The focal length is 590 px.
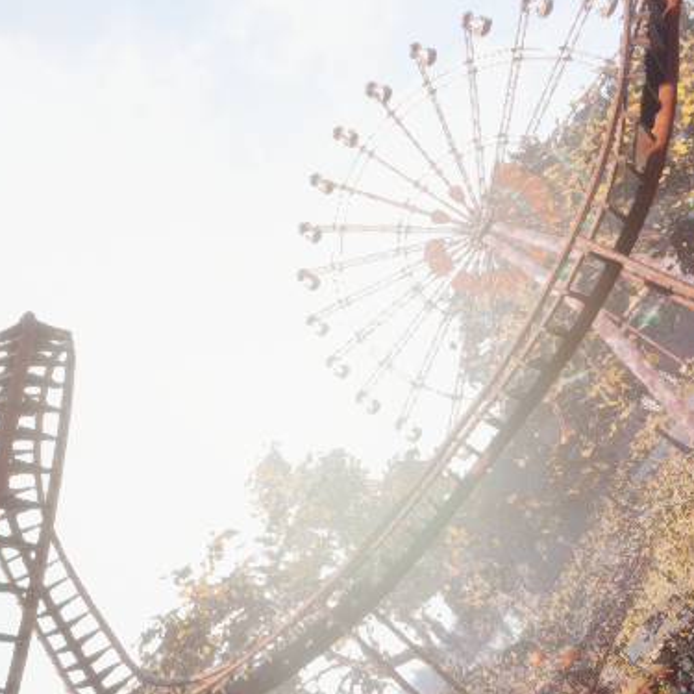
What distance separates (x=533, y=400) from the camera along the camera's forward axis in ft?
49.1

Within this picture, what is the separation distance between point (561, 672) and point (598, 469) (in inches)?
2378

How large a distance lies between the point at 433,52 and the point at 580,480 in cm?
4876

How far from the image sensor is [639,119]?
1375 cm

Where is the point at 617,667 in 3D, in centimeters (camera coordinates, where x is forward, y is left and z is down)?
(3336, -1468, 1788)

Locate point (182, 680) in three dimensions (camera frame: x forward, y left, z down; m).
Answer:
(17.84, 5.40, 10.90)

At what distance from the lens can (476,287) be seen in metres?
60.8

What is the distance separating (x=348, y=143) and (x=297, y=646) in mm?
61552

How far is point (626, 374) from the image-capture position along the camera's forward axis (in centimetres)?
6771

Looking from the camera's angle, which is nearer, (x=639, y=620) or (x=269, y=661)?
(x=269, y=661)

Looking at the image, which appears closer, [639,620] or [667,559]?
[639,620]

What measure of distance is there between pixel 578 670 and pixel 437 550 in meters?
48.7

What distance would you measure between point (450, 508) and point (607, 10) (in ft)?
189

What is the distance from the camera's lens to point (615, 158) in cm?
1347

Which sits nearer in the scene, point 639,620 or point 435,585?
point 639,620

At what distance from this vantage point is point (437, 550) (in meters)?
65.6

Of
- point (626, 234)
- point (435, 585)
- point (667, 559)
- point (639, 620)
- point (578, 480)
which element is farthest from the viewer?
point (435, 585)

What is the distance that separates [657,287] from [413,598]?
2548 inches

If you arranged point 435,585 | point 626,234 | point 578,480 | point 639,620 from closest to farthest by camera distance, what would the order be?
point 626,234, point 639,620, point 578,480, point 435,585

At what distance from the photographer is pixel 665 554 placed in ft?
139

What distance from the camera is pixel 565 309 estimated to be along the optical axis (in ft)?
279

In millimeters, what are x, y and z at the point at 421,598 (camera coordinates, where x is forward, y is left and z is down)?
(76064, -9211, 33067)

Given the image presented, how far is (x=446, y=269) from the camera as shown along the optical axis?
2526 inches
